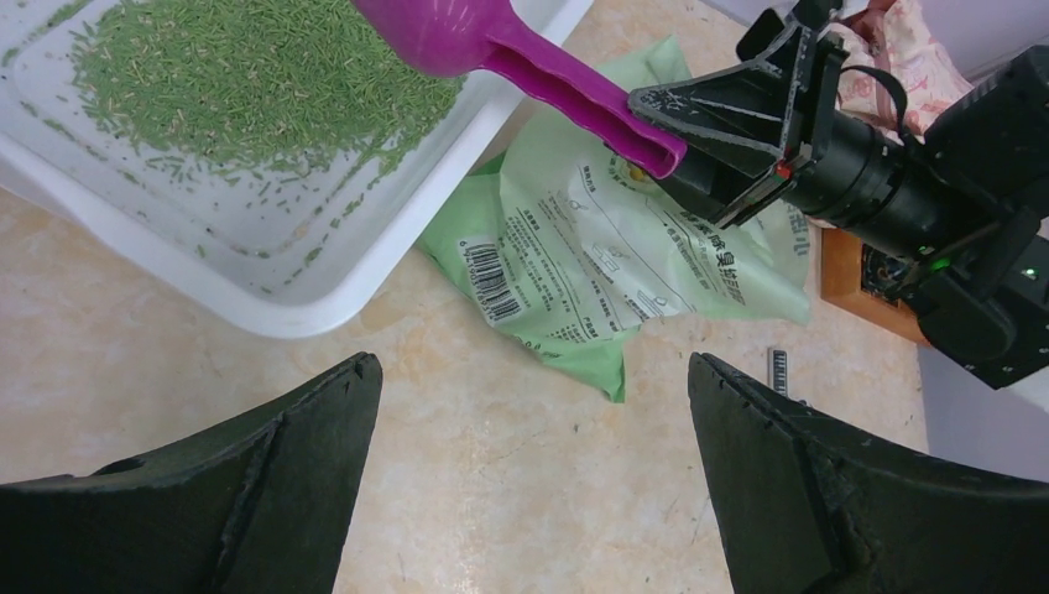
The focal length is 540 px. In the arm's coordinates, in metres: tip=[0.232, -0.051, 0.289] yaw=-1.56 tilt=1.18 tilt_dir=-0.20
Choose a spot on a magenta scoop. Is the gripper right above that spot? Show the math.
Magenta scoop: pixel (453, 37)
Going straight down, the gripper lands at: (358, 409)
Offset right in the image ≈ -0.006 m, after correcting for the viewing angle (in raw pixels, the point is right of the landing spot)
Offset up in the image ≈ 0.162 m
Image right, in the arm's axes = (cos(yaw), sin(yaw)) = (cos(-1.56), sin(-1.56)) = (0.011, -1.000)
Image up, in the arm's axes = (-sin(yaw), cos(yaw)) = (1.000, 0.011)
Move = offset right × image right + offset up × image up = -0.006 × (0.011, -1.000) + 0.162 × (1.000, 0.011) = (0.162, 0.008) m
New position = tip + move = (0.232, -0.051) + (0.162, 0.008) = (0.394, -0.043) m
Length of the move = √(0.162² + 0.008²) = 0.162 m
Lined up (within 0.02 m)? 0.162 ≥ 0.02, so no
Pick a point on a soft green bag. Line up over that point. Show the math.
Soft green bag: pixel (558, 238)
Going straight down, the gripper lands at: (358, 409)
Offset right in the image ≈ 0.106 m
Offset up in the image ≈ 0.115 m
Image right, in the arm's axes = (cos(yaw), sin(yaw)) = (cos(-1.56), sin(-1.56)) = (0.011, -1.000)
Image up, in the arm's axes = (-sin(yaw), cos(yaw)) = (1.000, 0.011)
Move = offset right × image right + offset up × image up = 0.106 × (0.011, -1.000) + 0.115 × (1.000, 0.011) = (0.116, -0.105) m
New position = tip + move = (0.232, -0.051) + (0.116, -0.105) = (0.348, -0.156) m
Length of the move = √(0.116² + (-0.105)²) = 0.156 m
Lined up before moving (within 0.02 m)? 0.156 ≥ 0.02, so no
